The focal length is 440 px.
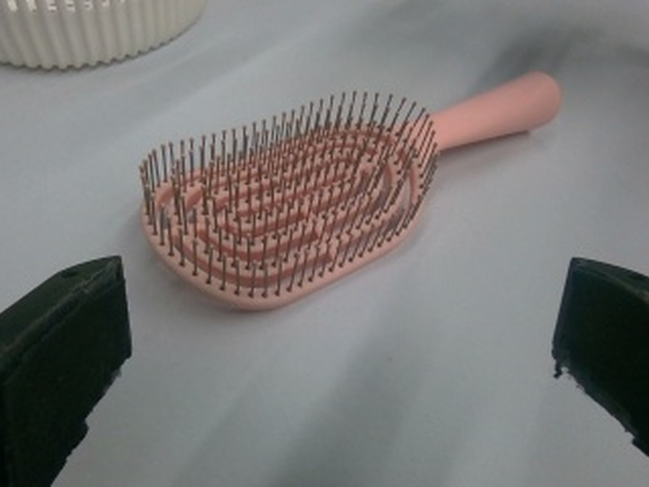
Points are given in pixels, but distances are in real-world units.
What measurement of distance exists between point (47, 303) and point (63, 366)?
1.0cm

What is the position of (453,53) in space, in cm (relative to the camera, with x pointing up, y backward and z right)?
(13.0, -30.6, 8.8)

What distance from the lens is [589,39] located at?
0.357 m

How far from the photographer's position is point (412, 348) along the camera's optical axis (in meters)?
0.160

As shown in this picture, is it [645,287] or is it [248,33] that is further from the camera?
[248,33]

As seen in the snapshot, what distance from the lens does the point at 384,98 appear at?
257 millimetres

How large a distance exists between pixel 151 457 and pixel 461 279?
131mm

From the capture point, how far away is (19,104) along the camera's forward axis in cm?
19.9

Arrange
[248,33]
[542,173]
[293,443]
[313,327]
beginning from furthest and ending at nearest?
1. [248,33]
2. [542,173]
3. [313,327]
4. [293,443]

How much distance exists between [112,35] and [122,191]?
0.308 feet

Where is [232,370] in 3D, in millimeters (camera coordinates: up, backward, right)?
(-41, -142, -30)

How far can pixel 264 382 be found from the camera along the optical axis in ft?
0.466

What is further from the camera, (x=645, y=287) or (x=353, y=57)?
(x=353, y=57)

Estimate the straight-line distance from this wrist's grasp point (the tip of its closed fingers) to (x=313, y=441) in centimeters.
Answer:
5.7

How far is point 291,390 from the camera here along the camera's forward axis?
14.2 centimetres

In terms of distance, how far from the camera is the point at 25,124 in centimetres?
19.2

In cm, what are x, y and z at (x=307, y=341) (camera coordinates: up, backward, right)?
(-3.4, -15.4, -0.6)

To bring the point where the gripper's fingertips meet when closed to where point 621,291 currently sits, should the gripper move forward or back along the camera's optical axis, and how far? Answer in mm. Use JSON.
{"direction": "back", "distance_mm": 46}

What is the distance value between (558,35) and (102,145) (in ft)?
1.138

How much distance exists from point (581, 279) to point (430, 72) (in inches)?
9.53

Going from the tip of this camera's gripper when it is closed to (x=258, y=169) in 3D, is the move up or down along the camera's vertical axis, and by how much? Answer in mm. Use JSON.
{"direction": "up", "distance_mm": 39}

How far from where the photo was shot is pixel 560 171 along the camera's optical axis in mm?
245

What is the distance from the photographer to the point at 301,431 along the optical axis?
0.135 meters

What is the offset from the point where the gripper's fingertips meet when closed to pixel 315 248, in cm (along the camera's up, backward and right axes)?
(0.6, -5.3, -0.7)

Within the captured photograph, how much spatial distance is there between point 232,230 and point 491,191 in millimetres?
134

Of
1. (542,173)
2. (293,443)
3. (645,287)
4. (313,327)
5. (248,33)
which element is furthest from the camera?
(248,33)

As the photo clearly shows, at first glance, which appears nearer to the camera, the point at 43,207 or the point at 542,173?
the point at 43,207
